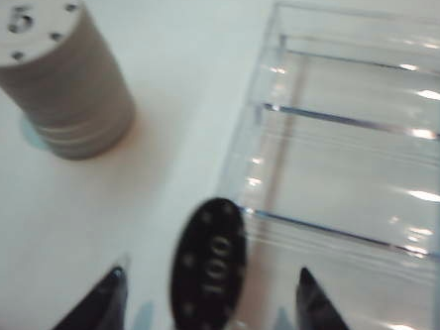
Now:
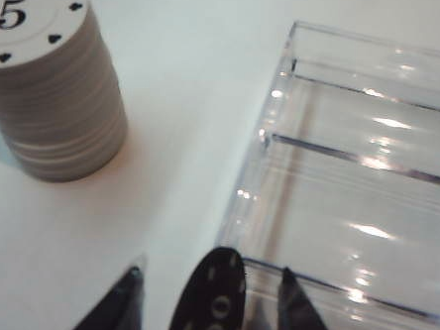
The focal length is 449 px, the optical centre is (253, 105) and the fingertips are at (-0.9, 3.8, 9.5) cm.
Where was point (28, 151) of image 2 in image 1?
[50, 134]
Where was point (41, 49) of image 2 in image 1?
[46, 46]
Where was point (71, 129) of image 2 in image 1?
[81, 113]
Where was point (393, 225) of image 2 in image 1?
[378, 175]
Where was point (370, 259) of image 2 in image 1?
[357, 204]
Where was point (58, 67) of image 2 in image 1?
[63, 61]
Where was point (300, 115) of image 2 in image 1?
[292, 86]
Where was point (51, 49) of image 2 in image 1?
[54, 46]
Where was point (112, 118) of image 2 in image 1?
[117, 102]
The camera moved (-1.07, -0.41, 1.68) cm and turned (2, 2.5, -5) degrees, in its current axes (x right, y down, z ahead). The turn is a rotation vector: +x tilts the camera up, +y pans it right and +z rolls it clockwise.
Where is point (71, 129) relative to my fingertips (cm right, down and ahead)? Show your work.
In image 1: (81, 113)
Lens distortion: small
With the camera's turn undone = (81, 113) rotated by (-2, -2.5, 5) degrees = (57, 113)
Parallax in y = 113 − 129 = -16 px
Pixels from centre = 113 − 105 = 8 px
Depth = (focal length × move down − pixels from centre × move ahead) / parallax = (449 × (-0.41) − 8 × 1.68) / (-16) = (-184.09 − 13.44) / (-16) = -197.53 / (-16) = 12.3 cm
Right of the camera = (x − centre x) × depth / focal length = (71 − 253) × 12.3 / 449 = -5.0 cm
Down from the camera = (y − centre y) × depth / focal length = (129 − 105) × 12.3 / 449 = 0.7 cm
Offset = (right, down, depth) − fingertips = (-5.0, 0.7, 12.3) − (-0.9, 3.8, 9.5) = (-4.1, -3.1, 2.8) cm
Between the fingers? no
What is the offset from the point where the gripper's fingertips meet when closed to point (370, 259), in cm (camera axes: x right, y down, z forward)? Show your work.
In image 1: (357, 204)
Lens distortion: small
With the camera's turn undone = (357, 204) rotated by (-2, -2.5, 5) degrees = (328, 227)
Parallax in x = 328 − 370 = -42 px
Pixels from centre = 328 − 253 = 75 px
Depth = (focal length × move right − pixels from centre × move ahead) / parallax = (449 × (-1.07) − 75 × 1.68) / (-42) = (-480.43 − 126) / (-42) = -606.43 / (-42) = 14.4 cm
Right of the camera = (x − centre x) × depth / focal length = (370 − 253) × 14.4 / 449 = 3.8 cm
Down from the camera = (y − centre y) × depth / focal length = (259 − 105) × 14.4 / 449 = 4.9 cm
Offset = (right, down, depth) − fingertips = (3.8, 4.9, 14.4) − (-0.9, 3.8, 9.5) = (4.7, 1.1, 4.9) cm
Between the fingers? no
